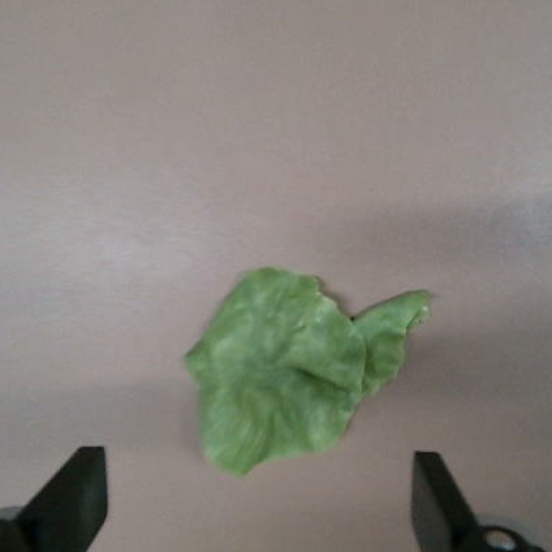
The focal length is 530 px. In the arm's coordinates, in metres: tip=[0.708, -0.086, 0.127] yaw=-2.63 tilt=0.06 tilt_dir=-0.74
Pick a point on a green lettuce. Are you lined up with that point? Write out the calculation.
Green lettuce: at (282, 366)
Spot straight below the gripper: (279, 386)
Offset right in the picture ≈ 0.001 m
Offset up in the picture ≈ 0.011 m
Picture right, in the arm's axes = (cos(yaw), sin(yaw)) = (cos(-2.63), sin(-2.63)) = (-0.872, -0.490)
Picture up, in the arm's axes = (-sin(yaw), cos(yaw)) = (0.490, -0.872)
Move = offset right × picture right + offset up × picture up = 0.001 × (-0.872, -0.490) + 0.011 × (0.490, -0.872) = (0.005, -0.010) m
New position = tip + move = (0.708, -0.086) + (0.005, -0.010) = (0.713, -0.096) m
Length of the move = √(0.005² + (-0.010)²) = 0.011 m
Lined up (within 0.02 m)? 0.011 < 0.02, so yes
